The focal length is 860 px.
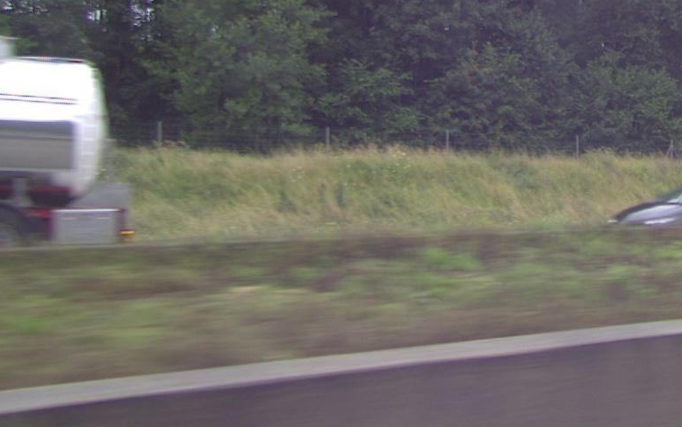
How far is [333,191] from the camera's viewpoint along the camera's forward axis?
87.5ft

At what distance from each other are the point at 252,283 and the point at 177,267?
0.51 metres

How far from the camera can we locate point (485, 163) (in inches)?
1192

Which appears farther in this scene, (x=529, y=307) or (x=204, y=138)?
(x=204, y=138)

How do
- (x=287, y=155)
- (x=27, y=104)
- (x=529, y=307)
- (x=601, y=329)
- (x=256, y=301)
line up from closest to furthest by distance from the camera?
(x=601, y=329) < (x=529, y=307) < (x=256, y=301) < (x=27, y=104) < (x=287, y=155)

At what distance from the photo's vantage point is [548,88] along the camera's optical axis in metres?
45.5

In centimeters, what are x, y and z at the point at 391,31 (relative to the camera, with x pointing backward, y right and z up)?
(-4336, 254, 877)

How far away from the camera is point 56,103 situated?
13.9 metres

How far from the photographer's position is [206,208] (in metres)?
14.3

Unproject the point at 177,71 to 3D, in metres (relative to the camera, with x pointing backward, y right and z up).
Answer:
(-14.20, -2.46, 2.13)

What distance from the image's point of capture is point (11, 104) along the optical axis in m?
13.7

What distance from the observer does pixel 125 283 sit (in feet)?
13.4

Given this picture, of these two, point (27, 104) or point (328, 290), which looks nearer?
point (328, 290)

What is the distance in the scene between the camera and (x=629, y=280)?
3914 millimetres

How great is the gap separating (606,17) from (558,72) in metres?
5.51

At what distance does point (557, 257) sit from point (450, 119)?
127ft

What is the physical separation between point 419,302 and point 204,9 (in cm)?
3588

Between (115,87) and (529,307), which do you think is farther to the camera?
(115,87)

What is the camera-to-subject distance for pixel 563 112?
44426 mm

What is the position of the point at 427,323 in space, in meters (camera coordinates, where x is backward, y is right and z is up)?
(-2.92, 0.29, -0.35)

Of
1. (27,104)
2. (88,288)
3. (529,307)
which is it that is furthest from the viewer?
(27,104)

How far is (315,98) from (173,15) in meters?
7.91

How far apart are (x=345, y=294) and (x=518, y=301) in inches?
28.9
